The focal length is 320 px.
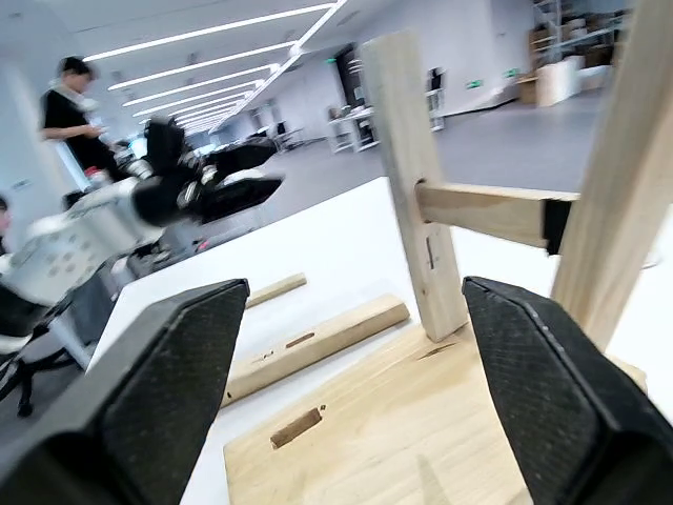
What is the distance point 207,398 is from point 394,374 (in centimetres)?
18.2

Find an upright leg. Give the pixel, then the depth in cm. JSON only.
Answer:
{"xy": [415, 179], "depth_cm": 22.2}

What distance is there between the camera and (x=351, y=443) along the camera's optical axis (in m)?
0.200

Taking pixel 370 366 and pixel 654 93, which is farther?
pixel 370 366

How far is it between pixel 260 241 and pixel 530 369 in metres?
0.760

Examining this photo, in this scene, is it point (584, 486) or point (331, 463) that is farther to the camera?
point (331, 463)

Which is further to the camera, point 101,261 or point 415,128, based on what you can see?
point 101,261

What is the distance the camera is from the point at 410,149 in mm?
218

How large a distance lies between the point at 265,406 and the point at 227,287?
0.235 meters

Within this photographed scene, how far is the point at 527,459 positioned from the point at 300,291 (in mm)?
417

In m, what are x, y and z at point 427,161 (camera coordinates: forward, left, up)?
(0.221, -0.054, 0.074)

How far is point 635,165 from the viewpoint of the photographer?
0.102 metres

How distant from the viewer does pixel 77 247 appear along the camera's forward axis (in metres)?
0.314

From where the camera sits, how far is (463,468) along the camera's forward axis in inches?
6.64

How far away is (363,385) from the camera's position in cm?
23.9

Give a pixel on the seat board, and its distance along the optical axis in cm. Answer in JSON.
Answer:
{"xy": [422, 430], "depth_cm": 19.2}

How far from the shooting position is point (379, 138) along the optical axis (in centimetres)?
22.2

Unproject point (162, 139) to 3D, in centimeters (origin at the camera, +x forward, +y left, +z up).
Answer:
(28.9, 16.9, 11.7)

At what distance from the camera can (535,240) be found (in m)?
0.154
